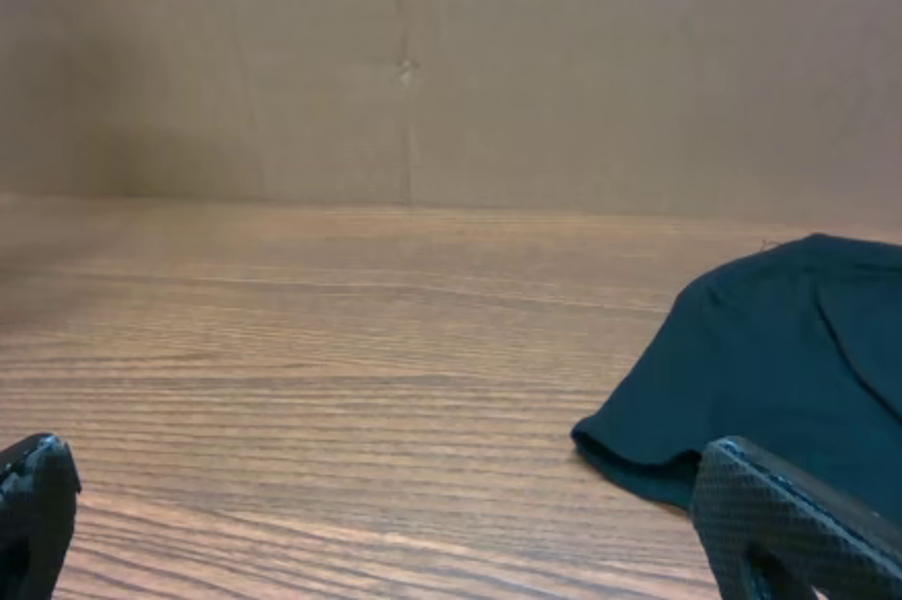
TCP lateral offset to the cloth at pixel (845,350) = 10.8 in to the right.
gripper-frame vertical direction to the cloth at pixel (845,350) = Down.
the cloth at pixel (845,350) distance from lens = 15.6 in.
